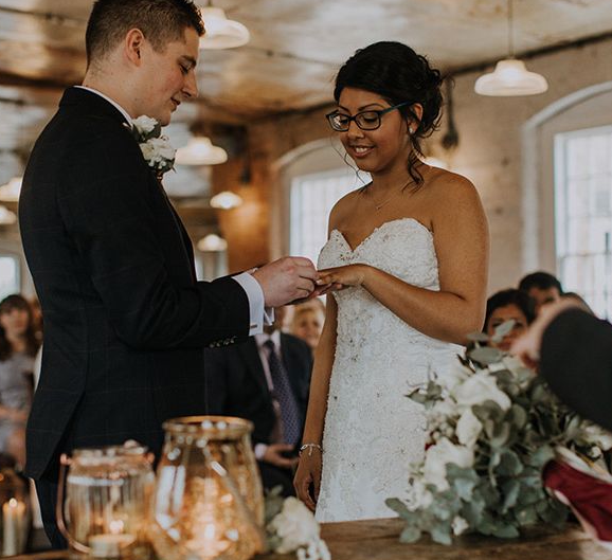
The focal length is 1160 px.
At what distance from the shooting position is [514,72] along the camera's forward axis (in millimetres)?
7385

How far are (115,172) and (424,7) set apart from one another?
6586 millimetres

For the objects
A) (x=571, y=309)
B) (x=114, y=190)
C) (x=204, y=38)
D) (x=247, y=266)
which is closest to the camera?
(x=571, y=309)

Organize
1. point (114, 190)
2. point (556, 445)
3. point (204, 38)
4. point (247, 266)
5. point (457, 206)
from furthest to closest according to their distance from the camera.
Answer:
1. point (247, 266)
2. point (204, 38)
3. point (457, 206)
4. point (114, 190)
5. point (556, 445)

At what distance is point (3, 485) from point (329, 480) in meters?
5.17

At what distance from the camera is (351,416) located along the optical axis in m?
3.15

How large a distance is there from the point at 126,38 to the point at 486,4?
6272 mm

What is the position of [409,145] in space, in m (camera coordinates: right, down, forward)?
(0.28, -0.36, 3.12)

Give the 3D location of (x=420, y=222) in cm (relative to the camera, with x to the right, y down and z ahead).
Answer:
(30, -15, 306)

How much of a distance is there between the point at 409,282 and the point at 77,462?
60.6 inches

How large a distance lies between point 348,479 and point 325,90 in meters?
8.92

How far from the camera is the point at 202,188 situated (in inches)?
801

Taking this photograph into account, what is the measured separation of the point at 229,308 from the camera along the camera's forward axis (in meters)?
2.36

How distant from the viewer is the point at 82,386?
7.69ft

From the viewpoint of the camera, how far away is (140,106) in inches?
100

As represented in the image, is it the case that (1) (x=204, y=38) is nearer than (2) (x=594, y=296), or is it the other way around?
(1) (x=204, y=38)

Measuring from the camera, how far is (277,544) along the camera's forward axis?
1.77 m

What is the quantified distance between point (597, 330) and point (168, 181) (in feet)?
60.2

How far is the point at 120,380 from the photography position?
7.69 ft

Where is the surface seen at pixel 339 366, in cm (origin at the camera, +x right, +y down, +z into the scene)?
(9, 24, 322)

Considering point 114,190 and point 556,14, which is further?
point 556,14

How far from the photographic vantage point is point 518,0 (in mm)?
8235

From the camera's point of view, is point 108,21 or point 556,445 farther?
point 108,21
